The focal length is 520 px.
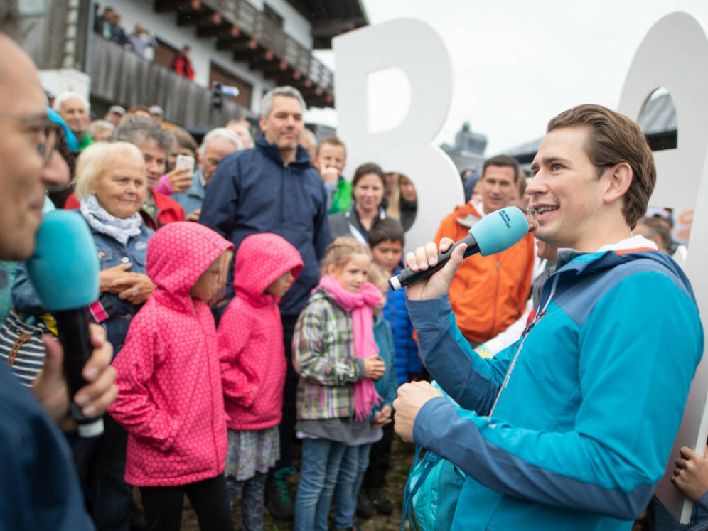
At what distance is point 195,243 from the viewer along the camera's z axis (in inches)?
101

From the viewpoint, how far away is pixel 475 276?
397 centimetres

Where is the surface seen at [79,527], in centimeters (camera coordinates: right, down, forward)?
(-48, 46, 93)

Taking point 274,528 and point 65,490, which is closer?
point 65,490

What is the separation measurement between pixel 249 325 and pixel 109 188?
106cm

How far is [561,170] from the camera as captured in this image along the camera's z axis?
5.23 feet

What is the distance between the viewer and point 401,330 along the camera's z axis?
423 cm

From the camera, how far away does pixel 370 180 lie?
472 centimetres

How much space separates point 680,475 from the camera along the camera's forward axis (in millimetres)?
1819

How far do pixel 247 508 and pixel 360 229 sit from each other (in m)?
2.49

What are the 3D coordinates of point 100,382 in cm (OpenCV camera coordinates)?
(-55, 26, 117)

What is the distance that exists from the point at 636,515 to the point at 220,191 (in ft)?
10.9

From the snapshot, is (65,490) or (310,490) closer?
(65,490)

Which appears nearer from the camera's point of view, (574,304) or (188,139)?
(574,304)

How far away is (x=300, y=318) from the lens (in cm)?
335

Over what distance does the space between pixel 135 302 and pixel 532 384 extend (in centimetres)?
222

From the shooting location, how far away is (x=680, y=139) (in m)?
3.12

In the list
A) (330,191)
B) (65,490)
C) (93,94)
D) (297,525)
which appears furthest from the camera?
(93,94)

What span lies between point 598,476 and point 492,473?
0.80 feet

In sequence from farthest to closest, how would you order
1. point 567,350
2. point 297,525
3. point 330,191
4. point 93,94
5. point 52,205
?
point 93,94 → point 330,191 → point 297,525 → point 52,205 → point 567,350

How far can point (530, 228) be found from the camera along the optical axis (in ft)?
6.11

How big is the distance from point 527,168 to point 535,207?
11585 mm

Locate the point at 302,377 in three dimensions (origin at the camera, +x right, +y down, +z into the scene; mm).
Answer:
(-317, 703, 3289)
